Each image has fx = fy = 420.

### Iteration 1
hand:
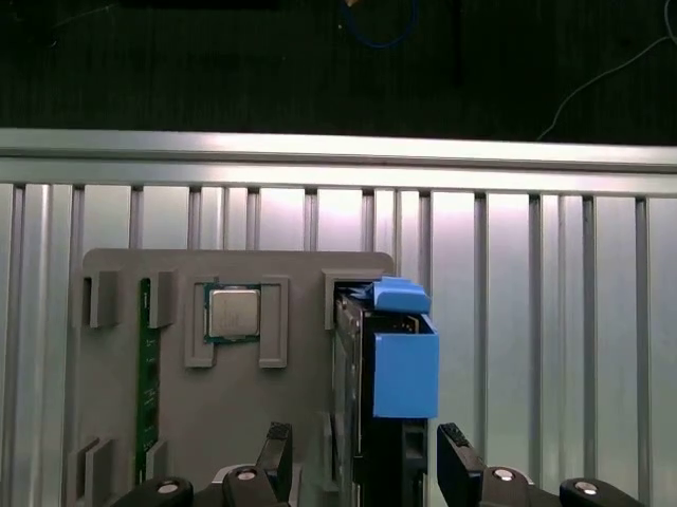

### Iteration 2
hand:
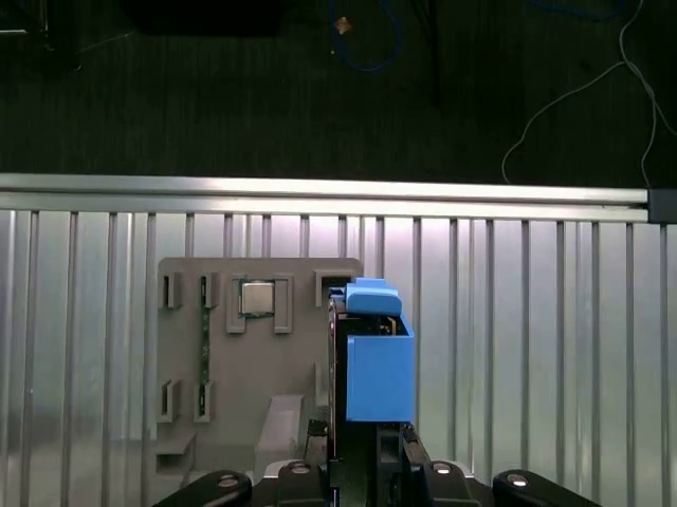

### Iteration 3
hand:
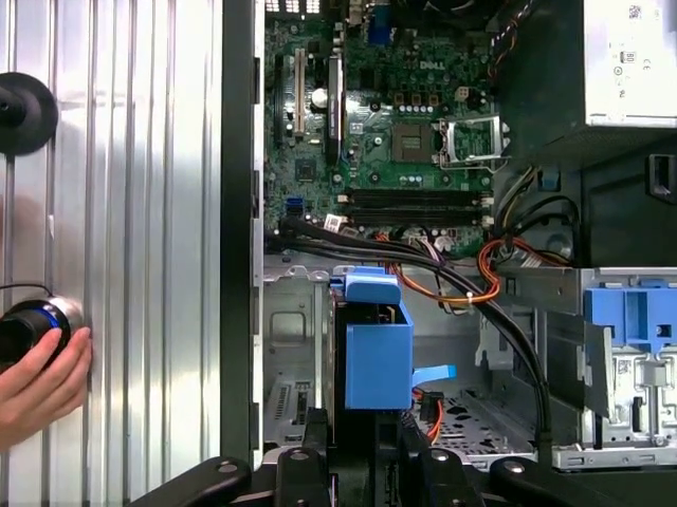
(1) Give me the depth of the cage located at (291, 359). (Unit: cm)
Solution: 43.7
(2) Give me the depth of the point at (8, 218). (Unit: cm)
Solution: 42.4
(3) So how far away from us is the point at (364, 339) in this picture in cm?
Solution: 12.2
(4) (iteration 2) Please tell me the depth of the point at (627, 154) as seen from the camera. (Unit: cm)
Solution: 130.8
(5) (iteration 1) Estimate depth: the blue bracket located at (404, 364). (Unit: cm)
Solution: 12.9
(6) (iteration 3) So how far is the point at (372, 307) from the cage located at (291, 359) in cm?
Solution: 32.7
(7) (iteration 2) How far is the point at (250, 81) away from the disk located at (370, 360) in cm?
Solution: 126.6
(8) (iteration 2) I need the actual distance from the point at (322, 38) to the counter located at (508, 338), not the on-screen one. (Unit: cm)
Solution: 111.5
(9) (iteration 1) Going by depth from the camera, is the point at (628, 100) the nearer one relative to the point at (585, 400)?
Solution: No
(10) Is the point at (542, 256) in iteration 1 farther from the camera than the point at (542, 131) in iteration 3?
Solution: No
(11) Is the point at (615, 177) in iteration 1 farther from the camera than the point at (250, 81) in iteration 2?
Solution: No
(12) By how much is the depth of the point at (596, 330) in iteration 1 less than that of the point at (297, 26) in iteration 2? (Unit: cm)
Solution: 94.8
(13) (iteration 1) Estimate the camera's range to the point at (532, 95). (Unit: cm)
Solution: 112.7
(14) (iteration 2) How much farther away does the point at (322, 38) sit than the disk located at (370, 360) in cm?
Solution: 111.9
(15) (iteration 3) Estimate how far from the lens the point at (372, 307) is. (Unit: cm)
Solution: 12.9
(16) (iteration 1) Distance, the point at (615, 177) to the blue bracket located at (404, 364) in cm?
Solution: 26.2
